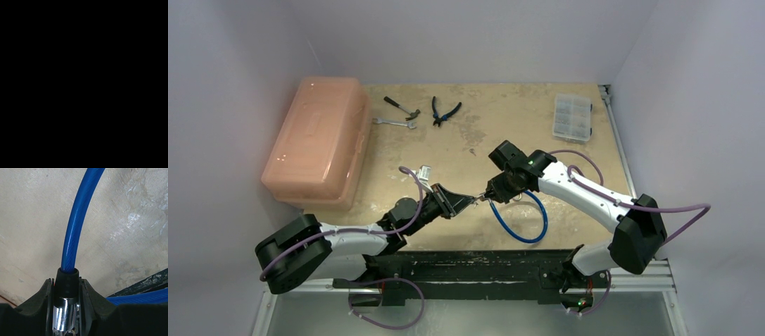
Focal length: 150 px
Which is closer to where the photo was taken from, pixel (x=10, y=252) or pixel (x=53, y=223)?

pixel (x=53, y=223)

Pixel (x=55, y=224) farther than pixel (x=40, y=185) by? Round it.

approx. 4 cm

Is pixel (x=70, y=218) nearer the camera than pixel (x=59, y=228) is? Reply YES or NO.

YES

If you measured straight from pixel (x=59, y=228) to pixel (x=40, y=185) with a ruler, what would you get? Round it.

approx. 7 cm

How far off is pixel (x=96, y=203) from whoever took this picture? Round it.

approx. 21 cm

